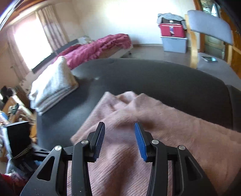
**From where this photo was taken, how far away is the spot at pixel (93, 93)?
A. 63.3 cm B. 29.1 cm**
B

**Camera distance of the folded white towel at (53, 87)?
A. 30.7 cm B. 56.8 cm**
A

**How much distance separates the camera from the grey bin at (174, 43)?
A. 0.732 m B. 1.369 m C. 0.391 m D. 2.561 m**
B

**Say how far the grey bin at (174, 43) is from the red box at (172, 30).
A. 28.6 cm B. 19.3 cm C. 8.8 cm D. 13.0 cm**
A

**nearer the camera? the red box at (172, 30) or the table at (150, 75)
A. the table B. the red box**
A

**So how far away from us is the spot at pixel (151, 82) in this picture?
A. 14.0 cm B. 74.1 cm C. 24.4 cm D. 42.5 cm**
C

